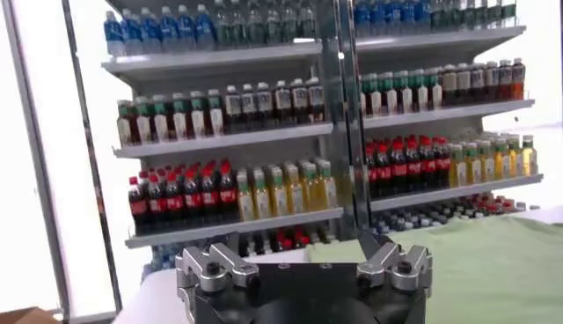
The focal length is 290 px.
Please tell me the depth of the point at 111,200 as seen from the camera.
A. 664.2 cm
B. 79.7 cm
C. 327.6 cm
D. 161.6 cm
D
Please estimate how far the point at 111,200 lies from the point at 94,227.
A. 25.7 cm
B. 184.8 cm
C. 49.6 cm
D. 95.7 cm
A
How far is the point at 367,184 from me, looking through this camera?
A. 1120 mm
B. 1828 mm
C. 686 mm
A
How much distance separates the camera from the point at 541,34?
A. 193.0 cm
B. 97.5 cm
A
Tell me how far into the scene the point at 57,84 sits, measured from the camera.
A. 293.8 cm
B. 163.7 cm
B
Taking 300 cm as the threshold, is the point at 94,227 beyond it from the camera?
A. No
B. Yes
A
